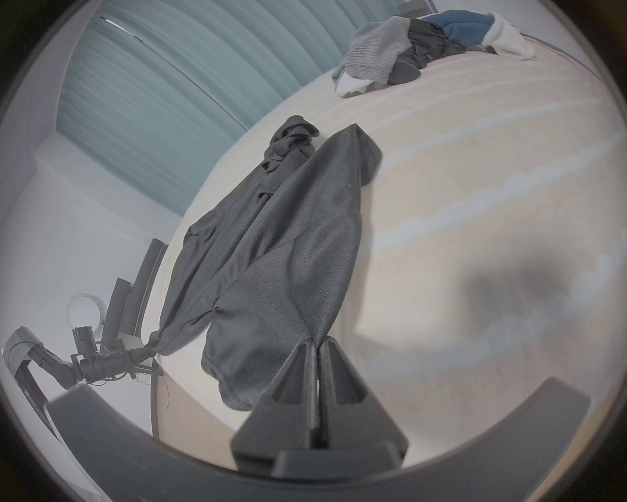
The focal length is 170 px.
Pixel [218, 227] or pixel [233, 361], which one's closer?
a: pixel [218, 227]
b: pixel [233, 361]
b
Let me know the depth of pixel [212, 286].
a: 10.3 cm
b: 5.6 cm
c: 19.0 cm
d: 35.2 cm
c
Would pixel [297, 186] be farther from the viewpoint than pixel [217, 197]?
a: Yes
b: No
b
the depth at pixel [284, 247]?
a: 8.7 cm
b: 21.5 cm
c: 5.6 cm
d: 13.7 cm
d
Give me the range from the camera to pixel [251, 170].
a: 75.5 cm
b: 35.4 cm
b
how far away is pixel [212, 286] from pixel [284, 247]
a: 5.8 cm
b: 2.7 cm
c: 12.5 cm
c
